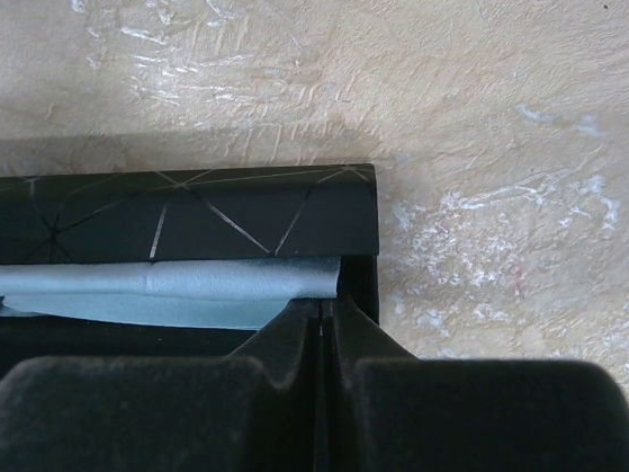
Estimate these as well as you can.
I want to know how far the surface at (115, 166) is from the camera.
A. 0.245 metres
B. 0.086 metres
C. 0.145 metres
C

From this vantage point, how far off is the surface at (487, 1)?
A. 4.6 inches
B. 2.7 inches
A

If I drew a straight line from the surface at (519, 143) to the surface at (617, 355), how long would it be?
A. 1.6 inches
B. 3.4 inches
B

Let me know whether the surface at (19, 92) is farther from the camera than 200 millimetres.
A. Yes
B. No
B

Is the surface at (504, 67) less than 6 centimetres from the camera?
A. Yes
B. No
B

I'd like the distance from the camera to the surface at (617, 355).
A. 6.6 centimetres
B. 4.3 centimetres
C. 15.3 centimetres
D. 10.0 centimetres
C

